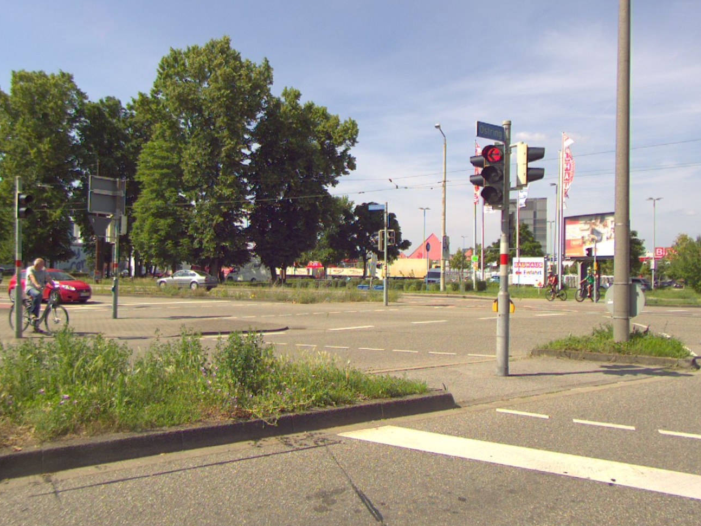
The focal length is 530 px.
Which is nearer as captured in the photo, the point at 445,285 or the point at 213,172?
the point at 445,285

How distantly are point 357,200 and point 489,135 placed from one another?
50746 mm

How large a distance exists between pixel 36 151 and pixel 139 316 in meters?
44.5

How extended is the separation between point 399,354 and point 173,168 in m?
49.4

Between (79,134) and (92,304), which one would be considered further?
(79,134)

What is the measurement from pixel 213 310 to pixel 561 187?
127ft

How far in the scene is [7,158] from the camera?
51.4m

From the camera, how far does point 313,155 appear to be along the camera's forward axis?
161ft

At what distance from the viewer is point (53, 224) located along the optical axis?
215 feet

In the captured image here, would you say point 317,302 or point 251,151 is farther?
point 251,151

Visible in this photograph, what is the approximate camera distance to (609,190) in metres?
9.41

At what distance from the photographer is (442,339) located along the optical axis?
11543 millimetres

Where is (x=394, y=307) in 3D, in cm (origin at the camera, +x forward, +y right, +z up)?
(2042, 159, -160)

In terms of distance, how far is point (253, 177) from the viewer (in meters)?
52.5

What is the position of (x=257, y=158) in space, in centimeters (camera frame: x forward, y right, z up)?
(5367, -956, 1027)

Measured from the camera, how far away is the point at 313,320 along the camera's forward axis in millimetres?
15803

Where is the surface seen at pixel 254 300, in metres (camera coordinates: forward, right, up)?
(22.67, -4.16, -1.56)

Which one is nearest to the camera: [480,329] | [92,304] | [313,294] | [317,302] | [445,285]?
[480,329]

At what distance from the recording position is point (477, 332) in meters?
12.8

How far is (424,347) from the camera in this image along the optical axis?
10.1 metres

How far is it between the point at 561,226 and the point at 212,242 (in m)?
27.2

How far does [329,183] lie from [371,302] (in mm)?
30876

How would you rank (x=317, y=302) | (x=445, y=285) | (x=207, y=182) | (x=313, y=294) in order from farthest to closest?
(x=207, y=182) > (x=445, y=285) > (x=313, y=294) > (x=317, y=302)
